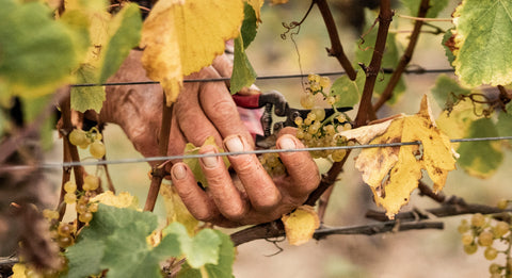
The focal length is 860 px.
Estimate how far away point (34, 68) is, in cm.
40.3
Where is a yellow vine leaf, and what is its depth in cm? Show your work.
Location: (406, 159)
Edge pixels: (374, 198), (436, 127)
Apparent size = √((436 - 374)² + (198 - 127)²) = 94 px
Real size ≈ 5.8 cm
Depth = focal length · real size / apparent size = 860 · 5.8 / 94 = 53.1 cm
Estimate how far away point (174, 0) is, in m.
0.460
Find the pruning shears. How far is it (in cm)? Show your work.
Location: (278, 111)
Edge pixels: (235, 102), (351, 109)
Apparent size = √((351 - 235)² + (109 - 102)²) = 116 px
Real size ≈ 8.1 cm
Depth = focal length · real size / apparent size = 860 · 8.1 / 116 = 60.1 cm
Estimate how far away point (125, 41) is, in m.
0.441
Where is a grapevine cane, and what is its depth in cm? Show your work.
Location: (68, 152)
Edge pixels: (61, 218), (68, 91)
Apparent size = √((68 - 61)² + (218 - 91)²) = 127 px
Real size ≈ 8.4 cm
Depth = focal length · real size / apparent size = 860 · 8.4 / 127 = 56.9 cm
